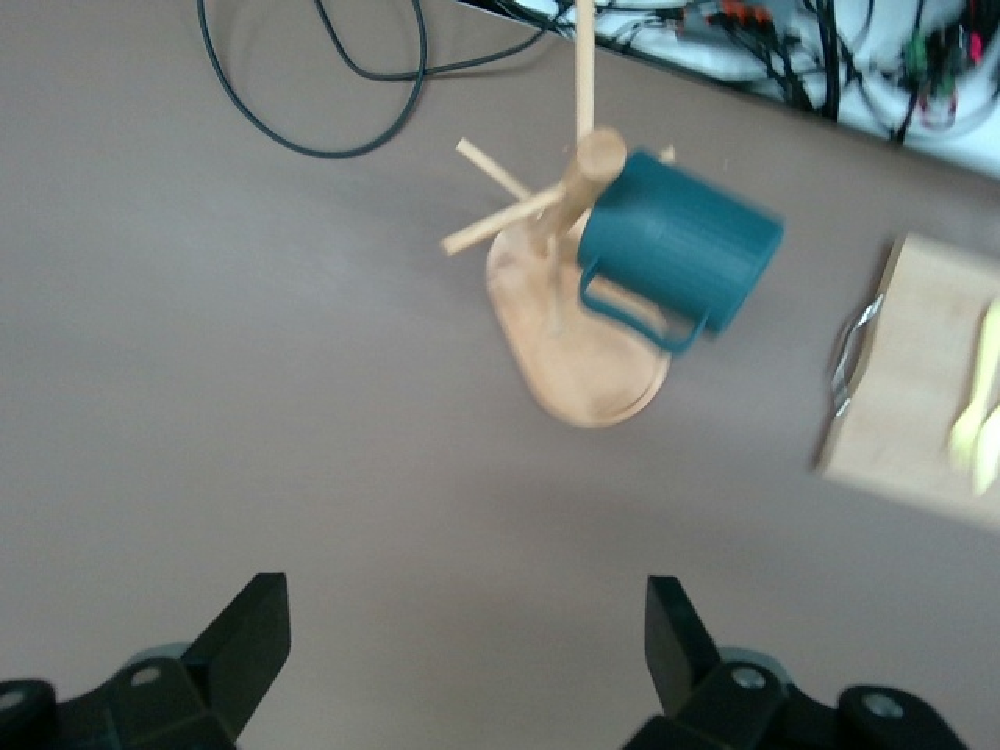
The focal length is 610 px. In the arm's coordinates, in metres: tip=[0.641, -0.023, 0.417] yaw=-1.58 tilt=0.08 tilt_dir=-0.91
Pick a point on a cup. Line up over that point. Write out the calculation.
Cup: pixel (678, 250)
Spot straight below the gripper: (468, 430)
Gap right in the image ≈ 0.117 m
Gap up in the image ≈ 0.125 m
Image right, in the arm's axes = (cos(yaw), sin(yaw)) = (cos(-1.58), sin(-1.58)) = (-0.009, -1.000)
Image up, in the arm's axes = (-sin(yaw), cos(yaw)) = (1.000, -0.009)
Move = gap right * image right + gap up * image up = 0.117 * (-0.009, -1.000) + 0.125 * (1.000, -0.009) = (0.124, -0.118) m
Target = tip + move = (0.641, -0.023) + (0.124, -0.118) = (0.765, -0.141) m
Distance to move = sqrt(0.124^2 + (-0.118)^2) = 0.171 m
Lined up to begin with (within 0.02 m)? 0.171 >= 0.02, so no
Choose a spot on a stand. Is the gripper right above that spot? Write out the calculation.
Stand: pixel (569, 344)
Spot straight below the gripper: (468, 430)
Gap right in the image ≈ 0.097 m
Gap up in the image ≈ 0.080 m
Image right, in the arm's axes = (cos(yaw), sin(yaw)) = (cos(-1.58), sin(-1.58)) = (-0.009, -1.000)
Image up, in the arm's axes = (-sin(yaw), cos(yaw)) = (1.000, -0.009)
Move = gap right * image right + gap up * image up = 0.097 * (-0.009, -1.000) + 0.080 * (1.000, -0.009) = (0.079, -0.098) m
Target = tip + move = (0.641, -0.023) + (0.079, -0.098) = (0.720, -0.121) m
Distance to move = sqrt(0.079^2 + (-0.098)^2) = 0.126 m
Lined up (within 0.02 m)? 0.126 >= 0.02, so no
